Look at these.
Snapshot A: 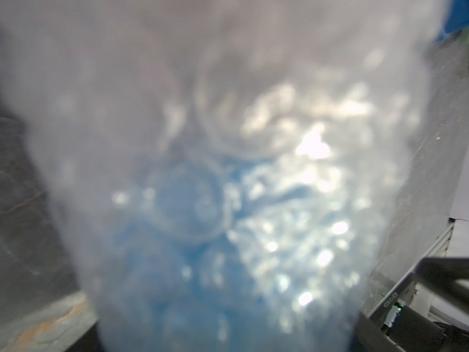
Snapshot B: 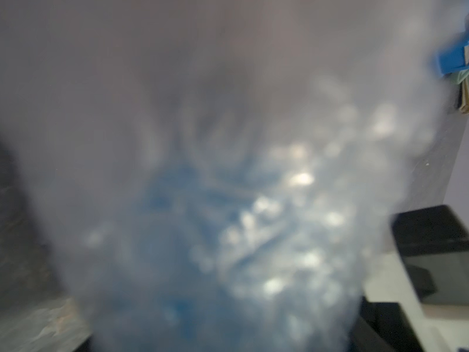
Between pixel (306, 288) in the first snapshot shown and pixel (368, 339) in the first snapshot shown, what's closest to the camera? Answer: Pixel (368, 339) in the first snapshot shown
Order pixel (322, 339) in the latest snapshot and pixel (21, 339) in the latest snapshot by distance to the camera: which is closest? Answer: Pixel (322, 339) in the latest snapshot
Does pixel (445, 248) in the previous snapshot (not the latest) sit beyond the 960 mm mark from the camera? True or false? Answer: False
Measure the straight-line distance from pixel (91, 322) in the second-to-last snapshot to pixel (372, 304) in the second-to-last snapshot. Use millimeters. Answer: 379 mm
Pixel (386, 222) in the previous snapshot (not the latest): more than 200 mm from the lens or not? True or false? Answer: True
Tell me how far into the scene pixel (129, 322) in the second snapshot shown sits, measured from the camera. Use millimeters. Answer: 106 mm
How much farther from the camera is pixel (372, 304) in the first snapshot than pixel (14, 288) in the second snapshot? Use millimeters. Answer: 236 mm
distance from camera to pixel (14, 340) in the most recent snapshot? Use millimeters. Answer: 84 mm
